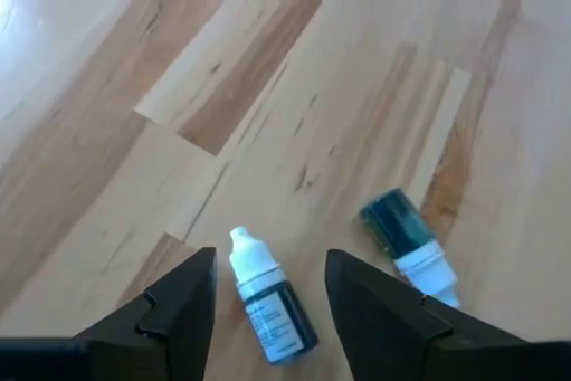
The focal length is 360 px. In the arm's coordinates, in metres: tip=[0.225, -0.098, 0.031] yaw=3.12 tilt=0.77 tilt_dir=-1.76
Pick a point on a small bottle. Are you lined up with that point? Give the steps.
Small bottle: at (284, 331)
Spot straight below the gripper: (266, 278)
Gap right in the picture: about 0.005 m
Gap up in the picture: about -0.017 m
Picture right, in the arm's axes = (cos(yaw), sin(yaw)) = (cos(3.12), sin(3.12)) = (-1.000, 0.022)
Picture up, in the arm's axes = (-sin(yaw), cos(yaw)) = (-0.022, -1.000)
Move = gap right * picture right + gap up * picture up = 0.005 * (-1.000, 0.022) + (-0.017) * (-0.022, -1.000) = (-0.005, 0.017) m
Goal = tip + move = (0.225, -0.098) + (-0.005, 0.017) = (0.220, -0.081) m
Distance to move = sqrt((-0.005)^2 + 0.017^2) = 0.018 m
Lined up (within 0.02 m)? 0.018 < 0.02, so yes
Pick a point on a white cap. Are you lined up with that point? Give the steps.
White cap: at (253, 260)
Spot straight below the gripper: (266, 278)
Gap right in the picture: about -0.004 m
Gap up in the picture: about 0.007 m
Picture right, in the arm's axes = (cos(yaw), sin(yaw)) = (cos(3.12), sin(3.12)) = (-1.000, 0.022)
Picture up, in the arm's axes = (-sin(yaw), cos(yaw)) = (-0.022, -1.000)
Move = gap right * picture right + gap up * picture up = -0.004 * (-1.000, 0.022) + 0.007 * (-0.022, -1.000) = (0.004, -0.007) m
Goal = tip + move = (0.225, -0.098) + (0.004, -0.007) = (0.229, -0.105) m
Distance to move = sqrt(0.004^2 + (-0.007)^2) = 0.008 m
Lined up (within 0.02 m)? 0.008 < 0.02, so yes
